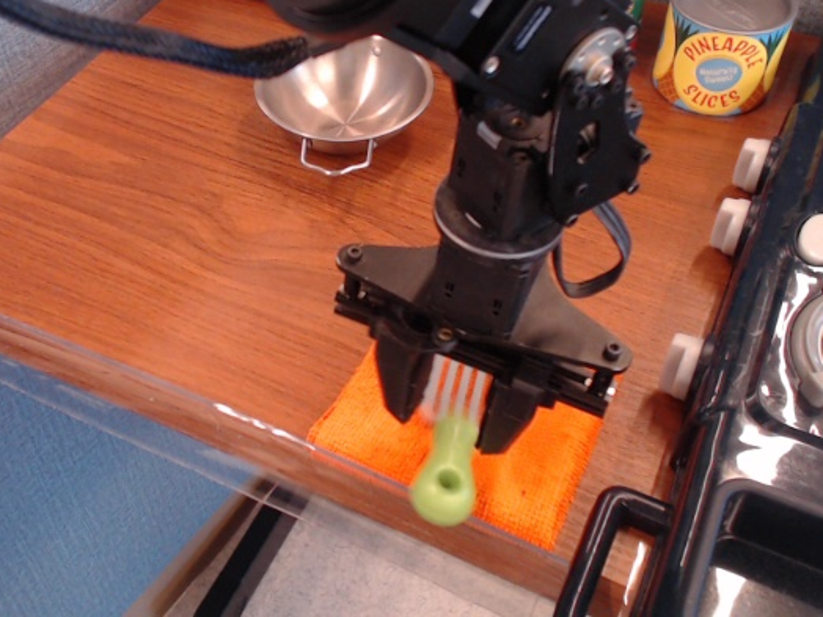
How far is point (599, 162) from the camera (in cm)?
25.2
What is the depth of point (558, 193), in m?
0.250
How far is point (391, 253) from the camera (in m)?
0.328
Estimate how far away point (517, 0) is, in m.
0.200
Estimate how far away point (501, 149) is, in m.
0.252
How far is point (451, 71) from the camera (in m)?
0.200
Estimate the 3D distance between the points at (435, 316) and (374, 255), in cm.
3.2
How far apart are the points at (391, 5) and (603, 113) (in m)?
0.091
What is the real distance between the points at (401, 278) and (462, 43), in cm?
13.2
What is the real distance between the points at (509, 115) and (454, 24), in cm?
6.8
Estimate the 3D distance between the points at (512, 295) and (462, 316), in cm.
2.3
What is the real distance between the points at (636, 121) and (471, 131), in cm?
4.7
